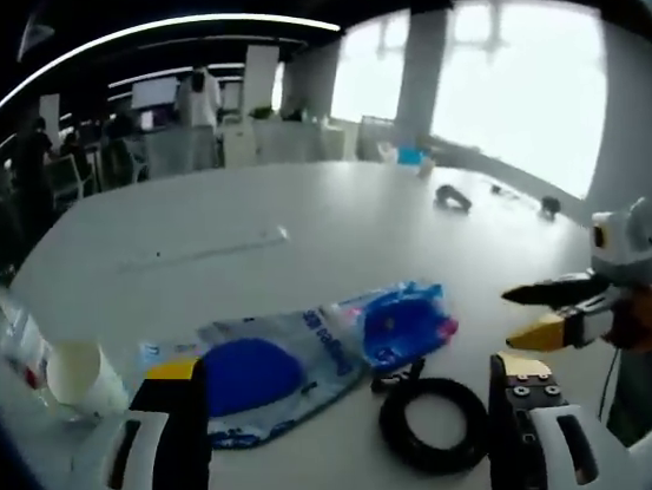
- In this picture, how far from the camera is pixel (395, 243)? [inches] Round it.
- 18 in
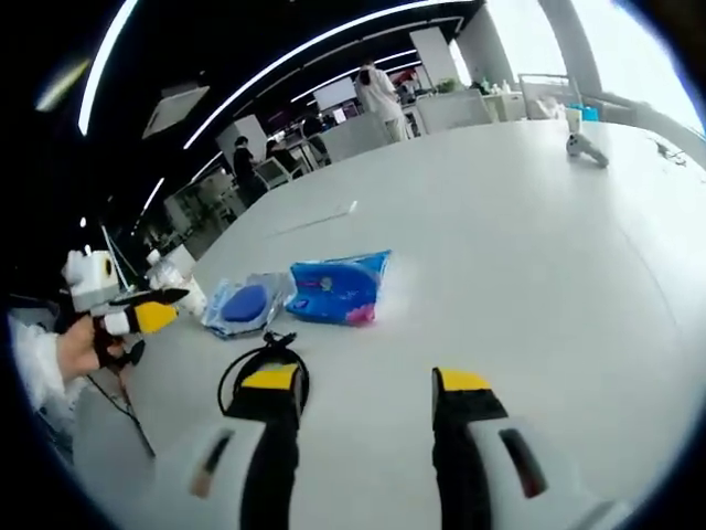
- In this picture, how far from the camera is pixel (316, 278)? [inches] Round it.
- 11 in
